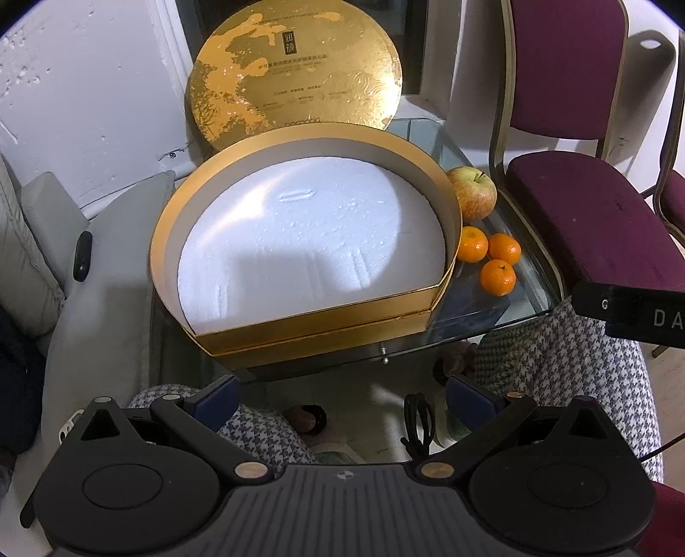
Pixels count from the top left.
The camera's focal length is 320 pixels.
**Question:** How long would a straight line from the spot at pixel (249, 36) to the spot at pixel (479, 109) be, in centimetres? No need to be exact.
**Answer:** 49 cm

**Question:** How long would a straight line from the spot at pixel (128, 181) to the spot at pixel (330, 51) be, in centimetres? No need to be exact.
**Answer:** 49 cm

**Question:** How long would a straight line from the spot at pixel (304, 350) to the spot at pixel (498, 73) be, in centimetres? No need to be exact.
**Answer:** 64 cm

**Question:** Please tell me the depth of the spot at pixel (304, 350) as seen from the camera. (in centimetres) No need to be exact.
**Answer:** 32 cm

